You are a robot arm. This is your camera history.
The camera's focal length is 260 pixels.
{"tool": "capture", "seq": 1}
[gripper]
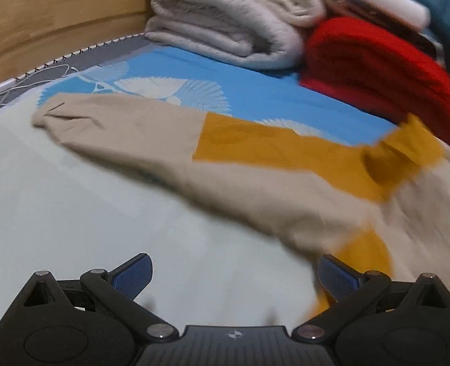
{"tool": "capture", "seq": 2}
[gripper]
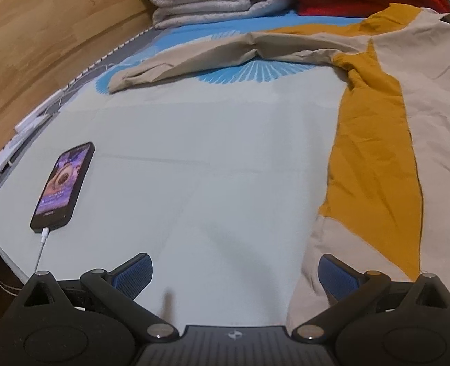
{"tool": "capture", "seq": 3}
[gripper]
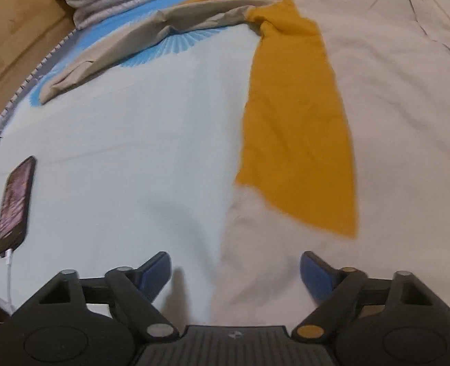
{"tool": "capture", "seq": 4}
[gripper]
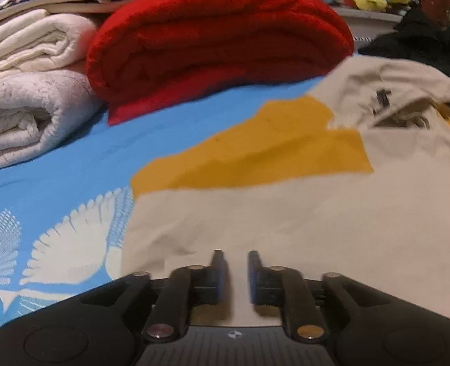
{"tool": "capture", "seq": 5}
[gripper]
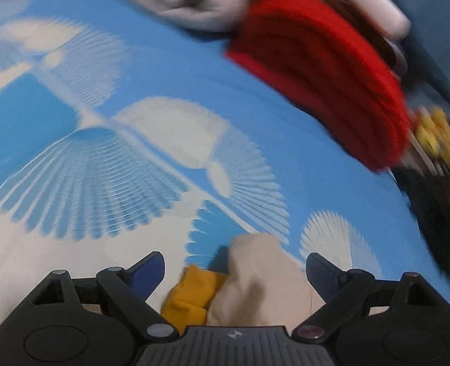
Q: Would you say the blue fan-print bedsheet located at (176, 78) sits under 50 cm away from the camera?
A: yes
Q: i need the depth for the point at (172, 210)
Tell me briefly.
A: Close to 28.3 cm.
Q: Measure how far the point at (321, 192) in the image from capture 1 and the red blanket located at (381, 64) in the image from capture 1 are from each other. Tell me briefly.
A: roughly 49.0 cm
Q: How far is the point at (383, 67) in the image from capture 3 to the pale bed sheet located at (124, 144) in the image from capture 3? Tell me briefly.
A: Straight line: 29.9 cm.
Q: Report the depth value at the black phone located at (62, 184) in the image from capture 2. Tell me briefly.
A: 29.9 cm.
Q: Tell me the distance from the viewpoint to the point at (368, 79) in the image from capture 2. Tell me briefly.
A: 30.5 cm from the camera.
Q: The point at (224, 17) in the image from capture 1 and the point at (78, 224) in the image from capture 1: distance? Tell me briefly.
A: Roughly 68.0 cm in a straight line.
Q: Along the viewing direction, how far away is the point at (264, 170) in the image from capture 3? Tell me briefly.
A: Estimated at 19.2 cm.
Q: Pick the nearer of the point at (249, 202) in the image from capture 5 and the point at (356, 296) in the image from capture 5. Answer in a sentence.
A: The point at (356, 296) in the image from capture 5 is nearer.
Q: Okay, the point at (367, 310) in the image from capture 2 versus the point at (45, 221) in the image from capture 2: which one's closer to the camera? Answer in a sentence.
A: The point at (367, 310) in the image from capture 2 is in front.
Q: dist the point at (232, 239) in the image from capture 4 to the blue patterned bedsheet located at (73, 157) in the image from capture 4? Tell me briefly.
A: Best guess: 40.9 cm.
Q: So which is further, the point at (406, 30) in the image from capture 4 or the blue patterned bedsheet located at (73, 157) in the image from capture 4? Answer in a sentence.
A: The point at (406, 30) in the image from capture 4 is the more distant one.
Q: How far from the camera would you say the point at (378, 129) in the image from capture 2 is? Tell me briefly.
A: Maybe 23.7 cm.
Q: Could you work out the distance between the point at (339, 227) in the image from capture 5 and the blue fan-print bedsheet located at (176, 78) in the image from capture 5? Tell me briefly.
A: About 41.4 cm apart.
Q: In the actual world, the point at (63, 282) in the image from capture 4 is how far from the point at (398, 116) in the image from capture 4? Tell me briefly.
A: 44.7 cm or so.
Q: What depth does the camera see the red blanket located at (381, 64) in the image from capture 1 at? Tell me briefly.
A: Close to 51.6 cm.
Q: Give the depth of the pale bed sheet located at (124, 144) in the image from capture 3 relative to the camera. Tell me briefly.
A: Somewhere near 26.4 cm.
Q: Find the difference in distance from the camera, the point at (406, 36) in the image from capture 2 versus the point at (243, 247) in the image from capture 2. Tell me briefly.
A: Close to 11.7 cm.
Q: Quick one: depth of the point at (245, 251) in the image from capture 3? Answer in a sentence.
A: It's 16.4 cm away.
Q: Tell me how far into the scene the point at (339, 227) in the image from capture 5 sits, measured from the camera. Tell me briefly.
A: Roughly 45.5 cm from the viewpoint.
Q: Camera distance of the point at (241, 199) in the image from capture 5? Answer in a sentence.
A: That's 35.0 cm.
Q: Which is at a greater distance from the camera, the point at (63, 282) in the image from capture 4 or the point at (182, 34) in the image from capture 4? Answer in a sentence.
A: My answer is the point at (182, 34) in the image from capture 4.
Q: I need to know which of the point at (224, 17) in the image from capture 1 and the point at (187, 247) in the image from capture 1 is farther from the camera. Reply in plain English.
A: The point at (224, 17) in the image from capture 1, by depth.
